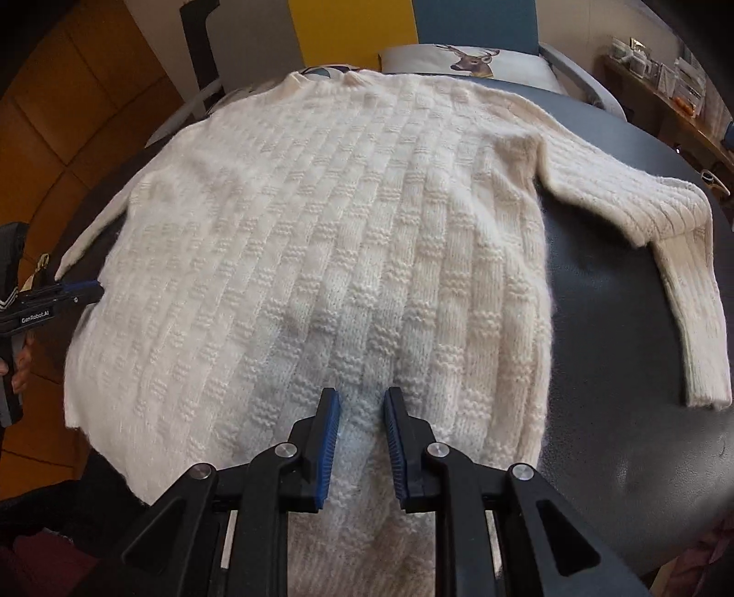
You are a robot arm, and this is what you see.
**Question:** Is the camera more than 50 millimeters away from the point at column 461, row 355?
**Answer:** Yes

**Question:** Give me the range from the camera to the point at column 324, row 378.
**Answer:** Roughly 126 millimeters

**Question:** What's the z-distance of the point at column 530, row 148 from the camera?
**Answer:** Roughly 146 millimeters

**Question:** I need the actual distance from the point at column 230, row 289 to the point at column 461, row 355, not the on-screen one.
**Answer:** Roughly 132 millimeters

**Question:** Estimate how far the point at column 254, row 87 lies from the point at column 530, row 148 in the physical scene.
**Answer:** Roughly 881 millimeters

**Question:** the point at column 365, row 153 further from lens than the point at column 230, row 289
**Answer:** Yes

